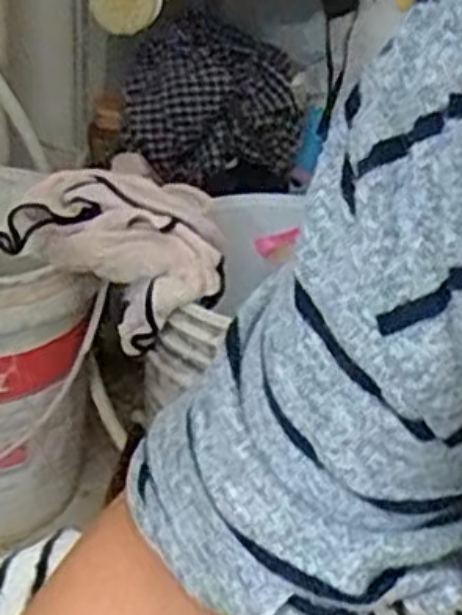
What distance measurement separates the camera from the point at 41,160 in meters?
1.306

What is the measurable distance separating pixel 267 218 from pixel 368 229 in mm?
764

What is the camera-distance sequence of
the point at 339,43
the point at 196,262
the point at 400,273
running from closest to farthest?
the point at 400,273
the point at 196,262
the point at 339,43

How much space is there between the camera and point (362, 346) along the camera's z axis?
266mm

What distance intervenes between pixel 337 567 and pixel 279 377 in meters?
0.062

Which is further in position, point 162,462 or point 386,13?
point 386,13

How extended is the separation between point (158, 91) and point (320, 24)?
23.6cm

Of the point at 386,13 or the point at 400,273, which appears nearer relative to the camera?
the point at 400,273

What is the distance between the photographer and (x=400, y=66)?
25.0 centimetres

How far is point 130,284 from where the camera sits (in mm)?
896

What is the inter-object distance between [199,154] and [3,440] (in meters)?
0.407

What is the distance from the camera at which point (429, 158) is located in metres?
0.239

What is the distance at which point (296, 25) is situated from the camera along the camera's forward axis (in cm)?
115.3

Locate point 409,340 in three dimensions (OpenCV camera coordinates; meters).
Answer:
(0.048, 0.008, 0.254)

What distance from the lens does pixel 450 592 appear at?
0.341 meters

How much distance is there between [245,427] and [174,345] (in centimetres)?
55.6

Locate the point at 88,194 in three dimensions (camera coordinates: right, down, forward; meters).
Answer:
(-0.140, -0.111, 0.895)

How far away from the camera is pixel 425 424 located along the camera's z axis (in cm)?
27.2

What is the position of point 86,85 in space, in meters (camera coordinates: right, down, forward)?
(-0.189, -0.291, 1.180)

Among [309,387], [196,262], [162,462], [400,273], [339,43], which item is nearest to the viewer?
[400,273]

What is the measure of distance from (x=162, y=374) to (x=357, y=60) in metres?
0.474

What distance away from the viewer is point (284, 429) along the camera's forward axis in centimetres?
29.9

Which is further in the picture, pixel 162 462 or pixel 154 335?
pixel 154 335
